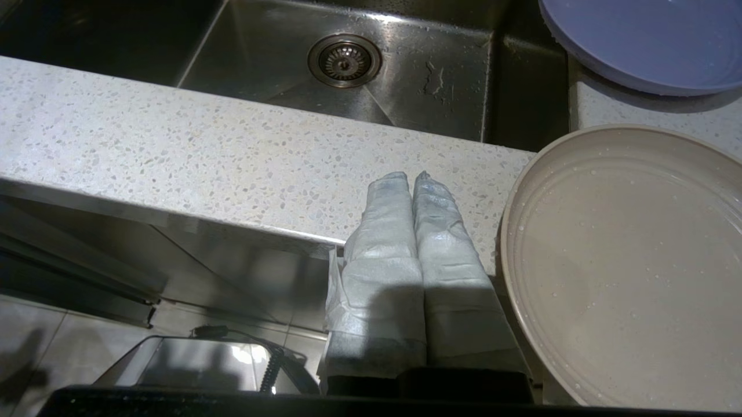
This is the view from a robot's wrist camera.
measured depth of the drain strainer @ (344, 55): 59 cm
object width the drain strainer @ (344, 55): 11 cm
